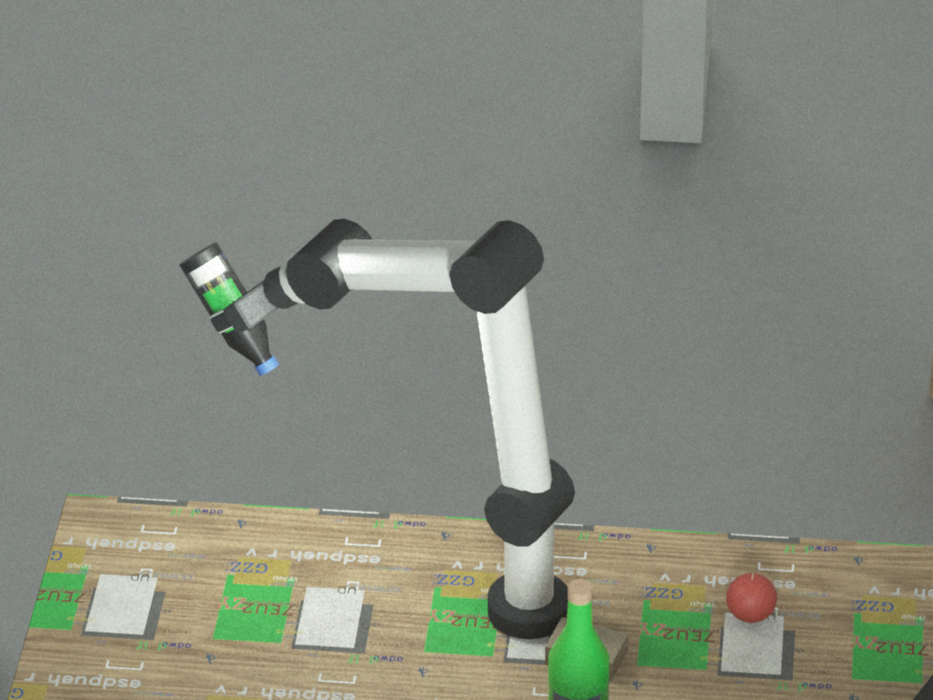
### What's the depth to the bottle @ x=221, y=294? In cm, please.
526 cm

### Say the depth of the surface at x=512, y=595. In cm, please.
524 cm

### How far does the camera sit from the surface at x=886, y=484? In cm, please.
653 cm

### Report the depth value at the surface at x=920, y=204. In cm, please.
717 cm

